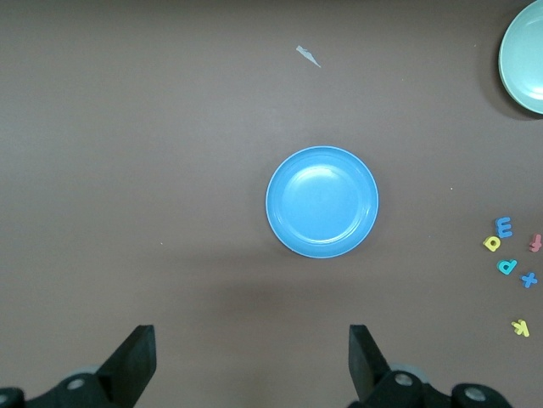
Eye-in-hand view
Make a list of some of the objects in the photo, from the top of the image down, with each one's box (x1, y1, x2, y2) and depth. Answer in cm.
- blue plate: [499, 0, 543, 114]; 56.5 cm
- blue plate: [266, 146, 378, 258]; 59.1 cm
- blue letter X: [521, 272, 538, 288]; 60.7 cm

